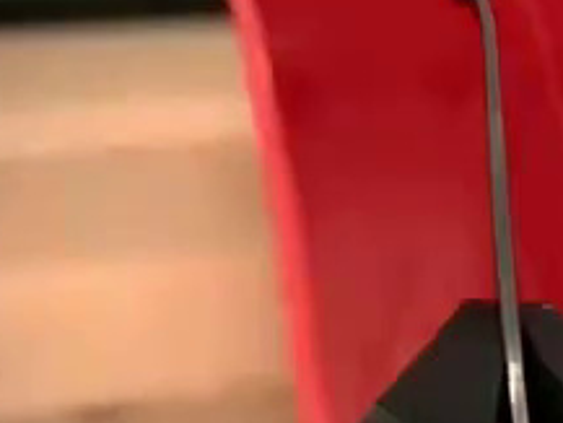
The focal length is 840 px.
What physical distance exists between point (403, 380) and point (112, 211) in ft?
0.672

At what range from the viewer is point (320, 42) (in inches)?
10.23

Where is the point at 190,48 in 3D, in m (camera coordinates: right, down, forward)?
(-0.031, -0.059, 0.308)

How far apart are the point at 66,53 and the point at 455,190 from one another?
14.4 centimetres

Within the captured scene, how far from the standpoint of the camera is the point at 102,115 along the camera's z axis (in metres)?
0.292

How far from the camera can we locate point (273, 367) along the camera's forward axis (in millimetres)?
246

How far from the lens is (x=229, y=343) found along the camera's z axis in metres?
0.250

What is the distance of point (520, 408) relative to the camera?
8.1 cm

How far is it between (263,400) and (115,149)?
0.325ft

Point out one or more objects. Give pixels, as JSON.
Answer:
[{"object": "dark spoon", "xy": [494, 107]}]

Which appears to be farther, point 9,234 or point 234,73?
point 234,73

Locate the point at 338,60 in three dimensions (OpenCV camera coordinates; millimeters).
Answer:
(19, -48, 266)

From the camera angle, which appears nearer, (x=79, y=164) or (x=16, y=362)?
(x=16, y=362)

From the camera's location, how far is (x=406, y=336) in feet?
0.790

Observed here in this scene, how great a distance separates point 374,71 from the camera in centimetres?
27.0

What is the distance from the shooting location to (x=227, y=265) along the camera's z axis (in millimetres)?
263

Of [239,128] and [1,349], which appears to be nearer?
[1,349]

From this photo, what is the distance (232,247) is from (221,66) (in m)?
0.074
